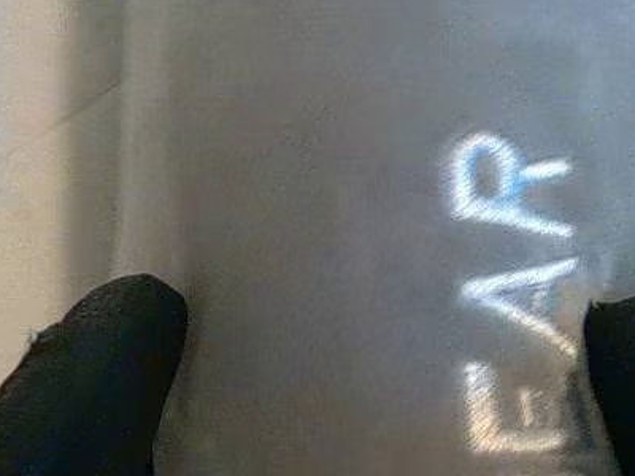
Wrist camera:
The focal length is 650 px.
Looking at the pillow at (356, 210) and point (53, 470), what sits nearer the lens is point (53, 470).
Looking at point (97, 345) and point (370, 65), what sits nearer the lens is point (97, 345).
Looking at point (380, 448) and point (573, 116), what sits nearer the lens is point (380, 448).
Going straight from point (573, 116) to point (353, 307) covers 2 inches.
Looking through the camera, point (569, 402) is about 3 inches away.
